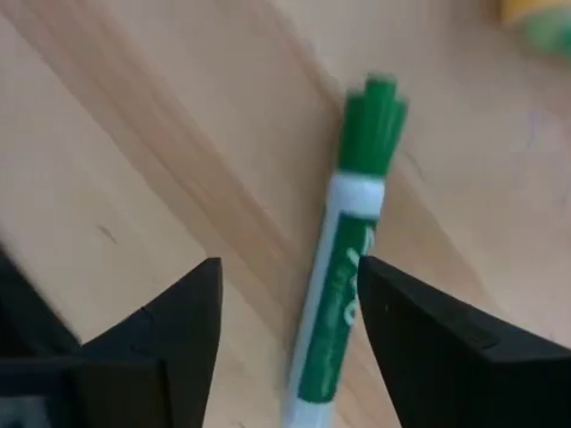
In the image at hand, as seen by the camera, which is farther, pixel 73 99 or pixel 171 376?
pixel 73 99

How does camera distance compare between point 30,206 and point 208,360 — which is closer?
point 208,360

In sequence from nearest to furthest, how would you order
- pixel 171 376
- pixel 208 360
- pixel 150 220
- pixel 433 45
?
pixel 171 376 < pixel 208 360 < pixel 433 45 < pixel 150 220

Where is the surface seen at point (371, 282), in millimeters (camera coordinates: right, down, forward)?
(22, 17, 99)

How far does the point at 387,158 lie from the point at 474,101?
3.3 centimetres

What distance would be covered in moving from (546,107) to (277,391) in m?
0.128

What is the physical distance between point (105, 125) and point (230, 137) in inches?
1.79

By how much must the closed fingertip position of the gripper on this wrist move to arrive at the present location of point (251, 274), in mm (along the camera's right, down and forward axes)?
(-16, 4, 27)

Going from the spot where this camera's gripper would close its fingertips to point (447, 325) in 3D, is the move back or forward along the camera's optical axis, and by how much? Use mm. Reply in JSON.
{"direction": "back", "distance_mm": 39}

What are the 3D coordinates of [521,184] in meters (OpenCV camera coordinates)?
(0.071, -0.009, 0.120)

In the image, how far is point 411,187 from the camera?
12.4 cm

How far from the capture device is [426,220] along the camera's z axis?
126 mm

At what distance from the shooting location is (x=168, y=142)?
0.130m

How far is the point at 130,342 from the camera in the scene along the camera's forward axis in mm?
59

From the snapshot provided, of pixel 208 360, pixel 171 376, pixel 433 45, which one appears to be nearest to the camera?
pixel 171 376

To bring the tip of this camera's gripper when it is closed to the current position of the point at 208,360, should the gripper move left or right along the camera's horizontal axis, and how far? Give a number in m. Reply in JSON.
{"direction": "left", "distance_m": 0.021}

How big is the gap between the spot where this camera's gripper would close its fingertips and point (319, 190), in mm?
32

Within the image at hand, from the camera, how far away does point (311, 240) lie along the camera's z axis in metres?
0.131

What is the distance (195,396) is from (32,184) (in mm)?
111

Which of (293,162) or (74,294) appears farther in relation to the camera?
(74,294)

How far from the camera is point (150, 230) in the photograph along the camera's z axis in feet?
0.451

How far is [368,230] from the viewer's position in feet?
0.370

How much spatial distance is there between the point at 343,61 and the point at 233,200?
0.184ft

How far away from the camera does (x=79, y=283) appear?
14.6 cm

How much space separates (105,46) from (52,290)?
9.5 centimetres

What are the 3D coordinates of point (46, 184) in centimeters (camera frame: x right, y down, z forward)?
(-9.0, -1.1, 13.9)

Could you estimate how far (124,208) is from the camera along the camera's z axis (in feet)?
0.450
